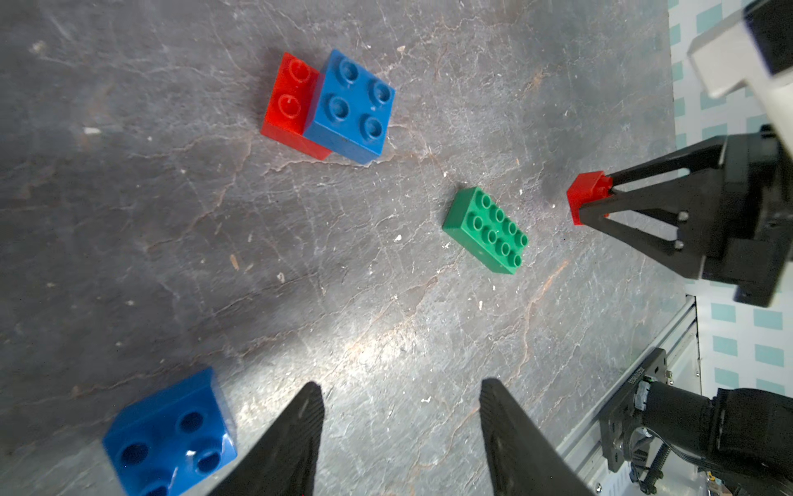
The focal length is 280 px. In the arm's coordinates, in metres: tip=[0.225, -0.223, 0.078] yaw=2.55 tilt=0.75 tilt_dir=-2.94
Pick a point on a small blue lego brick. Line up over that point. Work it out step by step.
Small blue lego brick: at (169, 439)
Where the gripper would land: (331, 345)
Gap right in the image ≈ -0.066 m
Gap up in the image ≈ -0.014 m
Image right, in the arm's axes = (cos(yaw), sin(yaw)) = (cos(2.55), sin(2.55)) = (-0.830, 0.558)
Image up, in the arm's axes = (-sin(yaw), cos(yaw)) = (-0.558, -0.830)
Move = gap right × image right + gap up × image up = -0.066 × (-0.830, 0.558) + (-0.014) × (-0.558, -0.830) = (0.063, -0.025) m
Target = tip + move = (0.225, -0.223) + (0.063, -0.025) = (0.288, -0.248) m
Distance to move = √(0.063² + (-0.025)²) = 0.068 m
Already lined up (within 0.02 m)? 0.068 ≥ 0.02, so no
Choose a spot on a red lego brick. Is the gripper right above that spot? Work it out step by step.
Red lego brick: at (590, 188)
Where the gripper would land: (331, 345)
Gap right in the image ≈ 0.195 m
Gap up in the image ≈ 0.094 m
Image right, in the arm's axes = (cos(yaw), sin(yaw)) = (cos(2.55), sin(2.55)) = (-0.830, 0.558)
Image up, in the arm's axes = (-sin(yaw), cos(yaw)) = (-0.558, -0.830)
Move = gap right × image right + gap up × image up = 0.195 × (-0.830, 0.558) + 0.094 × (-0.558, -0.830) = (-0.214, 0.031) m
Target = tip + move = (0.225, -0.223) + (-0.214, 0.031) = (0.011, -0.192) m
Distance to move = √((-0.214)² + 0.031²) = 0.216 m
Lined up (within 0.02 m)? 0.216 ≥ 0.02, so no
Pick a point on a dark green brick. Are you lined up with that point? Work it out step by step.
Dark green brick: at (477, 224)
Where the gripper would land: (331, 345)
Gap right in the image ≈ 0.093 m
Gap up in the image ≈ 0.065 m
Image right, in the arm's axes = (cos(yaw), sin(yaw)) = (cos(2.55), sin(2.55)) = (-0.830, 0.558)
Image up, in the arm's axes = (-sin(yaw), cos(yaw)) = (-0.558, -0.830)
Move = gap right × image right + gap up × image up = 0.093 × (-0.830, 0.558) + 0.065 × (-0.558, -0.830) = (-0.113, -0.002) m
Target = tip + move = (0.225, -0.223) + (-0.113, -0.002) = (0.112, -0.225) m
Distance to move = √((-0.113)² + (-0.002)²) = 0.113 m
Lined up (within 0.02 m)? 0.113 ≥ 0.02, so no
